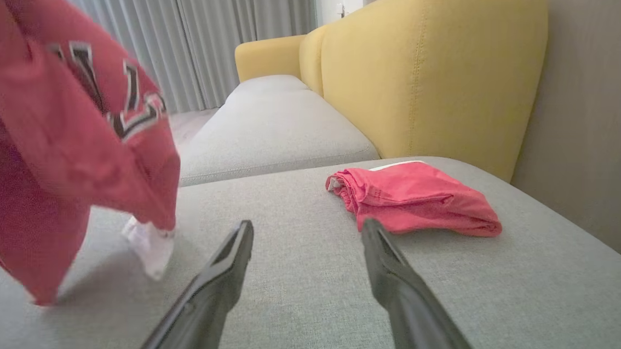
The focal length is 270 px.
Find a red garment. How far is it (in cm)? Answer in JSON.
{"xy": [404, 194], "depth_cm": 27.5}
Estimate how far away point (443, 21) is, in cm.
49.1
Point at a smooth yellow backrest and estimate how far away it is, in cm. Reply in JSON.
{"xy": [431, 57], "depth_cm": 51.7}
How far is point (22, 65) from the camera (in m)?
0.15
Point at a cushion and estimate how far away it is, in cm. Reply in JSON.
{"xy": [545, 297], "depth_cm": 21.6}
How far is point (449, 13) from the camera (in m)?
0.48
